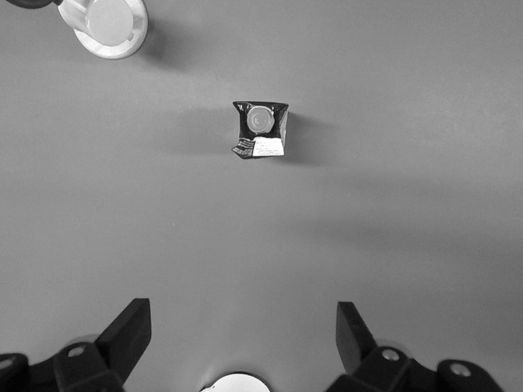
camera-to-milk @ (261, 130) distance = 0.386 m.
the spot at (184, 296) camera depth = 0.667 m.
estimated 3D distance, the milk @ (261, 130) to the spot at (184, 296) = 0.434 m.
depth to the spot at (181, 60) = 0.562 m.
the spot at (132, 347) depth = 0.131 m.
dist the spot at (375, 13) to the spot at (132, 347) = 0.603 m.
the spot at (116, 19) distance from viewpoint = 0.423 m.
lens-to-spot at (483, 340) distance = 0.662 m.
